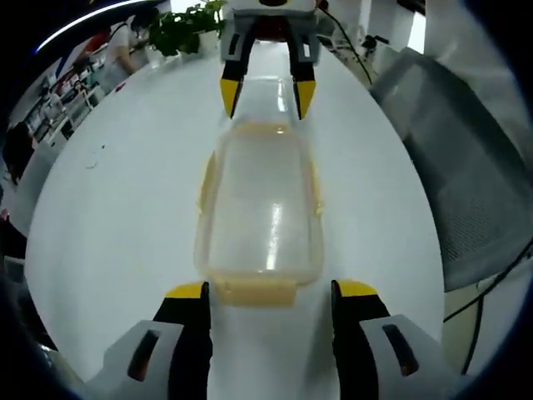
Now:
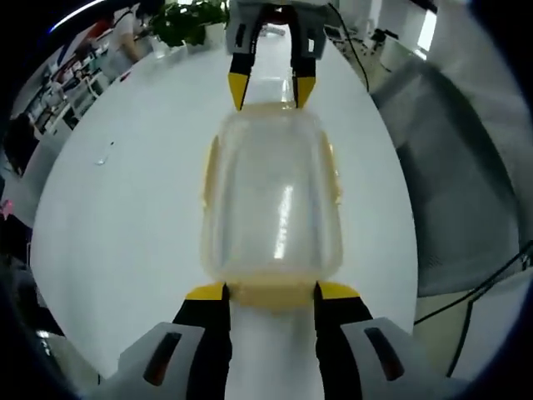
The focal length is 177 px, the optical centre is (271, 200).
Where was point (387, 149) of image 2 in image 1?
[393, 139]
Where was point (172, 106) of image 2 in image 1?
[166, 109]
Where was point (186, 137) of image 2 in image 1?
[179, 136]
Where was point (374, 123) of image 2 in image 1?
[376, 116]
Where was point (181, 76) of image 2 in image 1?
[175, 83]
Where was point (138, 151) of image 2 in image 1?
[129, 154]
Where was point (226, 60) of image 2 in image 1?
[218, 67]
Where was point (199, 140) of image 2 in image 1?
[192, 138]
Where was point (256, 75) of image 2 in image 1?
[251, 77]
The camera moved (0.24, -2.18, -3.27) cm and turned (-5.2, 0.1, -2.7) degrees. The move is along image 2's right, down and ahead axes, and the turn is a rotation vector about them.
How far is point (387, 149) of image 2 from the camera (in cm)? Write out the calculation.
In image 1: (393, 139)
Lens distortion: too large to triangulate
Depth ≈ 25.2 cm
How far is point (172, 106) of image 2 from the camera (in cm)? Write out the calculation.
In image 1: (166, 109)
Lens distortion: too large to triangulate
Depth ≈ 30.8 cm
